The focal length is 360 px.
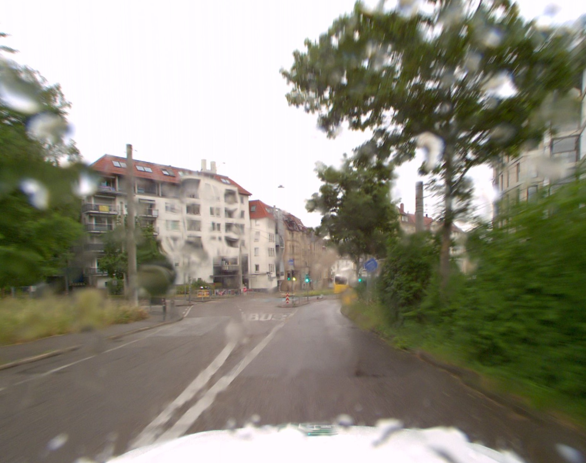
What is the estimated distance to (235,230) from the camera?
6981 centimetres

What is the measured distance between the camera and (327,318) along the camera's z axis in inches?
717

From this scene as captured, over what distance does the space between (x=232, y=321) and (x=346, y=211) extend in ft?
25.4

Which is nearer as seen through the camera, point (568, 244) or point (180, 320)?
point (568, 244)

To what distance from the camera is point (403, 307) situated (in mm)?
11193

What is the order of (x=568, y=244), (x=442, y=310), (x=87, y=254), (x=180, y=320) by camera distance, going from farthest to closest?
(x=87, y=254)
(x=180, y=320)
(x=442, y=310)
(x=568, y=244)

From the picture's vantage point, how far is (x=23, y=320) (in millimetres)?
11255

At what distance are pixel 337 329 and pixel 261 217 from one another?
59.5 meters

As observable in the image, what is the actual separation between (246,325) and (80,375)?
907 centimetres

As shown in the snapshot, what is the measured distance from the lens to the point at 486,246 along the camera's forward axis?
623cm

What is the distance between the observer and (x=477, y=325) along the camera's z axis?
220 inches

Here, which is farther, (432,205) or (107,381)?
(432,205)

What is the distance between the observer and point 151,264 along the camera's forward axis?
4654cm

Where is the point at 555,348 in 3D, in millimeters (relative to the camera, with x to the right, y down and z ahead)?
(3066, 1341, 4008)

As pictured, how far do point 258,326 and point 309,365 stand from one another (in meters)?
8.17

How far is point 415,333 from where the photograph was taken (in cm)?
884

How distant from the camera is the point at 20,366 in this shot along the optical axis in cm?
798

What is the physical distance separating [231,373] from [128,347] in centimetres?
557

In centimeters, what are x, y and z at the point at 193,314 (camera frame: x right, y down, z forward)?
(-631, 525, 2261)

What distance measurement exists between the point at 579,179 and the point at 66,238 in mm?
16556

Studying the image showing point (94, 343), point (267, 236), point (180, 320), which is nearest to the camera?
point (94, 343)

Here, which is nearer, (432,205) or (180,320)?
(432,205)

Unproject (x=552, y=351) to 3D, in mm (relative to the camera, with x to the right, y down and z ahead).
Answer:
(3138, 1425, 4139)
